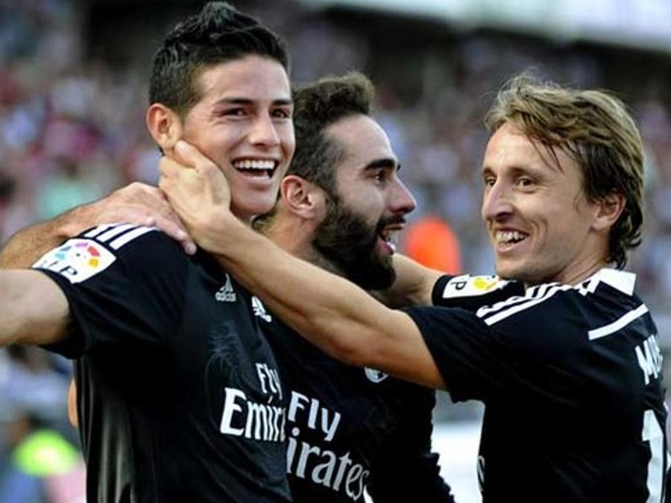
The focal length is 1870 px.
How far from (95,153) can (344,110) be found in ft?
31.2

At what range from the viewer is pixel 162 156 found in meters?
4.99

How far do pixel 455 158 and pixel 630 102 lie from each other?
35.8 ft

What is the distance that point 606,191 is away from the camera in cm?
526

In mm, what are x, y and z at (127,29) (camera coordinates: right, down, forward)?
(-2544, -2713, 22822)

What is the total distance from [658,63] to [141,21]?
13.5 metres

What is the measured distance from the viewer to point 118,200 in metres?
4.71

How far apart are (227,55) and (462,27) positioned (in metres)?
22.1

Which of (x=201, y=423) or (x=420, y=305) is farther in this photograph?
(x=420, y=305)

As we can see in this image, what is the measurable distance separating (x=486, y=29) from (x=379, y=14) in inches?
110

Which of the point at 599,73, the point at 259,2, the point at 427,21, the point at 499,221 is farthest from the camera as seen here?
the point at 599,73

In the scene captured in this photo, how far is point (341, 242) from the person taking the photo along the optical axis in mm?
6045

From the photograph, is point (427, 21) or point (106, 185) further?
point (427, 21)

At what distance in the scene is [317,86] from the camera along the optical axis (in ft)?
20.4

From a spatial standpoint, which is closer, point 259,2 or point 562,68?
point 259,2

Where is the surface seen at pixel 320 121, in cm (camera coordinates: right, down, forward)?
(-5, -43, 618)

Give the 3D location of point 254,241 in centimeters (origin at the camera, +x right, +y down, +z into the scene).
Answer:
(-21, -2, 479)

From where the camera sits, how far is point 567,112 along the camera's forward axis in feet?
17.2

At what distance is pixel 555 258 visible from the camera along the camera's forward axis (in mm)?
5270

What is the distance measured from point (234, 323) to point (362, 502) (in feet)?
4.26

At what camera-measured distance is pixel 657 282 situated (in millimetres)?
21075

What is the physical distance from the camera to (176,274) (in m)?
4.49

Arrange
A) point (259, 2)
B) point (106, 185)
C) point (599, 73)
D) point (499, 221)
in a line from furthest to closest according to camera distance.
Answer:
point (599, 73), point (259, 2), point (106, 185), point (499, 221)
